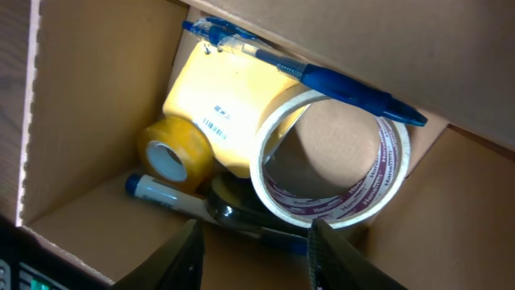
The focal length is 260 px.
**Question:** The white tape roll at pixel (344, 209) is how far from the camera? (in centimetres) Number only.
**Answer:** 16.5

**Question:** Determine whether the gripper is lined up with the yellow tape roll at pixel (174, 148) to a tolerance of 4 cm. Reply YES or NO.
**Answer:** NO

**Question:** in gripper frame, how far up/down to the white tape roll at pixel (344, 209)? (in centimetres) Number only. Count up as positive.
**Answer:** -3.5

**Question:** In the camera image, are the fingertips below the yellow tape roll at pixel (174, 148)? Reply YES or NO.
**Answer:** YES

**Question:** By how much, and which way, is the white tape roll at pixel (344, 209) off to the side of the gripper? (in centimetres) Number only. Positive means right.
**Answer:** 5.6

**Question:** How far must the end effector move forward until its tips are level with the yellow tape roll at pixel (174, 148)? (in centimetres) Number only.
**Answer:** 8.8

